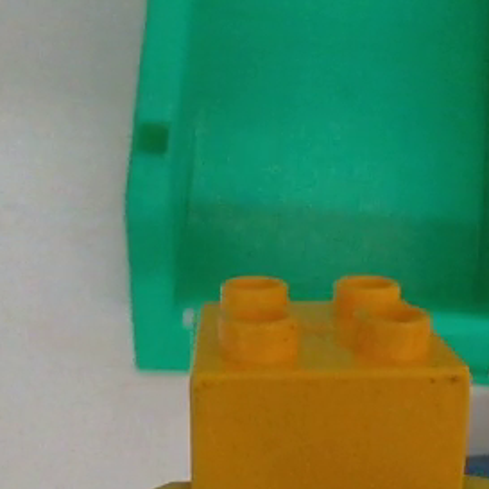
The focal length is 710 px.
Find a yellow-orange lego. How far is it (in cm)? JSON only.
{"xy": [330, 407], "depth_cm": 7.5}
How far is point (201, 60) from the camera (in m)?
0.225
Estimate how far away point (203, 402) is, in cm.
7.3
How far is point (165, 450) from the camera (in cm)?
22.5
